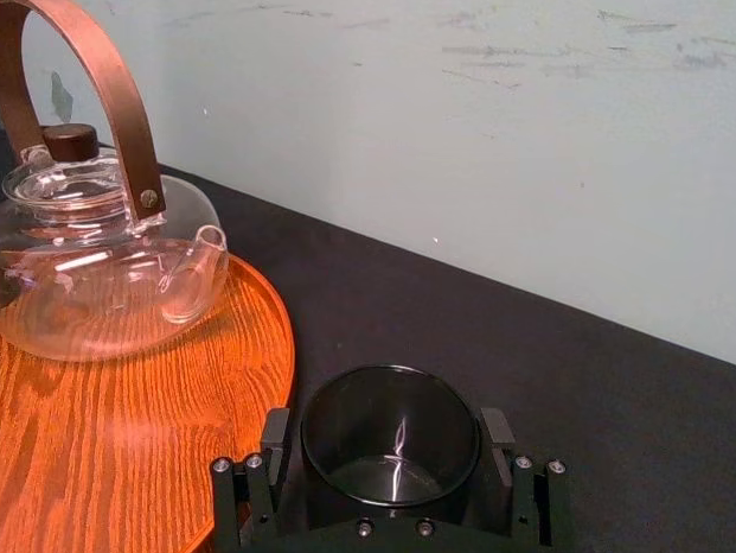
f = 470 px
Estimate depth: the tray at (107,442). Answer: Roughly 23.0 centimetres from the viewpoint.
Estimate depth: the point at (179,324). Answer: Roughly 27.4 centimetres from the viewpoint.
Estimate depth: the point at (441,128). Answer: Roughly 35.6 centimetres from the viewpoint.
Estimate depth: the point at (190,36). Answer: Roughly 47.9 centimetres from the viewpoint.
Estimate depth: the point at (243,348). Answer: Roughly 29.3 centimetres from the viewpoint.
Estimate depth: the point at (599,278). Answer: Roughly 33.2 centimetres from the viewpoint.
